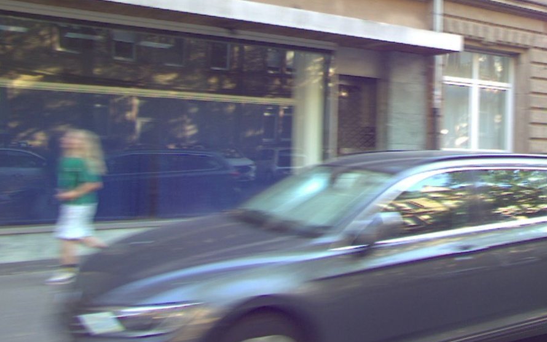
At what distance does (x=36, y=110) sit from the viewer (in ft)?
27.0

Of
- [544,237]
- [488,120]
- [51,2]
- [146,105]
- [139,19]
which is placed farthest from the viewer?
[488,120]

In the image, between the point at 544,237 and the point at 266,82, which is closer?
the point at 544,237

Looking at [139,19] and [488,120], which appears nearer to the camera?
[139,19]

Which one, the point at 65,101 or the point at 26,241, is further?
the point at 65,101

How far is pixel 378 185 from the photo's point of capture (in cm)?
376

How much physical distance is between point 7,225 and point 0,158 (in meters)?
0.82

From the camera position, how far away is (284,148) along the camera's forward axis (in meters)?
9.87

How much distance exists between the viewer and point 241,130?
9501 millimetres

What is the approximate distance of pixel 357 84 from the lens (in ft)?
38.0

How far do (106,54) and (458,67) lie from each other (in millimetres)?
7216

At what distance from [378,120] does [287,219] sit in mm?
6575

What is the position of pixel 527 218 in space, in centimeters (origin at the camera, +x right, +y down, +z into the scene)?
(180, 33, 413)

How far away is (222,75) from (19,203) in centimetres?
796

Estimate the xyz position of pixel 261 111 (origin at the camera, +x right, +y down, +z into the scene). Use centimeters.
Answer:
(-17, -91, 968)

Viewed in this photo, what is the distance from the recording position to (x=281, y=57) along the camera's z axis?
13497 millimetres

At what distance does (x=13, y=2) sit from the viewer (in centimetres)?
751

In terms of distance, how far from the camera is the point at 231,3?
7809 millimetres

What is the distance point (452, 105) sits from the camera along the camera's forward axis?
1148 centimetres

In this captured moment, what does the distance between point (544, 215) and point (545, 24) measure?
28.2ft

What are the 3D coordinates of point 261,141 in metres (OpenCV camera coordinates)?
(-0.17, -0.46, 9.69)

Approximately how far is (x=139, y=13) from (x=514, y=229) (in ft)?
19.3

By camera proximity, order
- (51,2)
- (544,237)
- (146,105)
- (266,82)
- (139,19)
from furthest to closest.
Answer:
(266,82) > (146,105) > (139,19) > (51,2) > (544,237)
